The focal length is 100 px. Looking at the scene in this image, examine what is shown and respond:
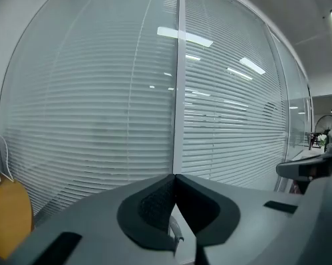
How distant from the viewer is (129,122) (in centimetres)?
28.9

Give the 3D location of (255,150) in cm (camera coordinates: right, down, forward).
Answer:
(44.8, 9.7, 39.5)

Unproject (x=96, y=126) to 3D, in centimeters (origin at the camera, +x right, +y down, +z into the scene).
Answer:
(-20.6, -1.5, 27.2)

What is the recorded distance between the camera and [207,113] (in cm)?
32.9

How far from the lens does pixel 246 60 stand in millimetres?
348

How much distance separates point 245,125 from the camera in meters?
0.368

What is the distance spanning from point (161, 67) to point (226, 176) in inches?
19.50

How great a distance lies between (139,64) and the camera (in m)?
0.278

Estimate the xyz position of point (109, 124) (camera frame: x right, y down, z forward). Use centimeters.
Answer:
(-16.6, -2.2, 27.9)

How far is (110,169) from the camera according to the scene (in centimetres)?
28.8

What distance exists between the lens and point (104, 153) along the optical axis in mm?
282

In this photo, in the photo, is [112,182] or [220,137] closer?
[112,182]

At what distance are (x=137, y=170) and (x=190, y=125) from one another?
0.222 metres

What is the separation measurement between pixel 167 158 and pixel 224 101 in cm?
30.5

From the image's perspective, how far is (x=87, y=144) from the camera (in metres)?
0.270

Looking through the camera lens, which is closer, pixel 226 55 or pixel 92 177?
pixel 92 177

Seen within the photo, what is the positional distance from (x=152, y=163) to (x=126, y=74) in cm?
28.6

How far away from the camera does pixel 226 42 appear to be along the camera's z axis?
1.053 feet

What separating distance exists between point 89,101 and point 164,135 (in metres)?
0.254

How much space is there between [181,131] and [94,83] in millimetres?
315

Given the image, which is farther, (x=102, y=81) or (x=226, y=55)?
(x=226, y=55)
